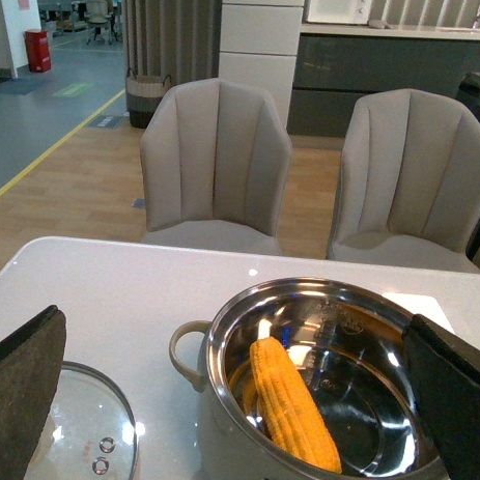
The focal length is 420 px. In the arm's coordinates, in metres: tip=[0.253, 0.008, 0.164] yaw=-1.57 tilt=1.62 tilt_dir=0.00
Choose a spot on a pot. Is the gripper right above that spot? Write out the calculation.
Pot: pixel (339, 330)
Spot straight below the gripper: below the image
Offset right in the image ≈ 0.163 m
Offset up in the image ≈ 0.286 m
Image right, in the arm's axes = (cos(yaw), sin(yaw)) = (cos(-1.57), sin(-1.57)) = (0.001, -1.000)
Image up, in the arm's axes = (-sin(yaw), cos(yaw)) = (1.000, 0.001)
Move = offset right × image right + offset up × image up = 0.163 × (0.001, -1.000) + 0.286 × (1.000, 0.001) = (0.286, -0.163) m
Target = tip + move = (0.253, 0.008) + (0.286, -0.163) = (0.539, -0.155) m
Length of the move = √(0.286² + (-0.163)²) = 0.329 m
Lined up (within 0.02 m)? 0.329 ≥ 0.02, so no
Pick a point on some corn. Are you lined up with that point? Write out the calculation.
Corn: pixel (293, 420)
Spot straight below the gripper: below the image
Offset right in the image ≈ 0.087 m
Offset up in the image ≈ 0.172 m
Image right, in the arm's axes = (cos(yaw), sin(yaw)) = (cos(-1.57), sin(-1.57)) = (0.001, -1.000)
Image up, in the arm's axes = (-sin(yaw), cos(yaw)) = (1.000, 0.001)
Move = offset right × image right + offset up × image up = 0.087 × (0.001, -1.000) + 0.172 × (1.000, 0.001) = (0.172, -0.087) m
Target = tip + move = (0.253, 0.008) + (0.172, -0.087) = (0.425, -0.079) m
Length of the move = √(0.172² + (-0.087)²) = 0.193 m
Lined up (within 0.02 m)? 0.193 ≥ 0.02, so no
